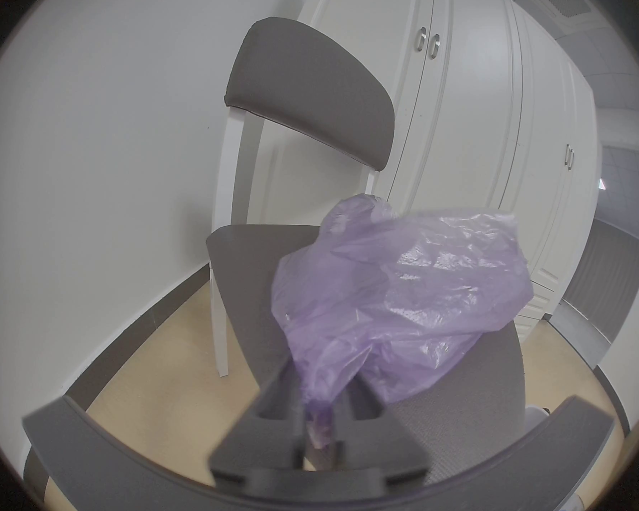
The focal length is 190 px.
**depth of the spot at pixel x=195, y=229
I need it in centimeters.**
62.0 cm

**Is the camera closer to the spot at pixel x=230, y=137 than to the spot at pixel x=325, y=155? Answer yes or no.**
yes

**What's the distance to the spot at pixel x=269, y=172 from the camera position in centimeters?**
50.4 cm

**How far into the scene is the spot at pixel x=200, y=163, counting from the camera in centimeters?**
52.9 cm

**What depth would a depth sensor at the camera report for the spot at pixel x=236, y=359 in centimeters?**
48.8 cm

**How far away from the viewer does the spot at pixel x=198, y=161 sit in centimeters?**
51.9 cm

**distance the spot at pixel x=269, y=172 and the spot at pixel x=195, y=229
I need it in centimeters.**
37.1 cm

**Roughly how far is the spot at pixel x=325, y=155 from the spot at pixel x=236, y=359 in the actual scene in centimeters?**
64.9 cm

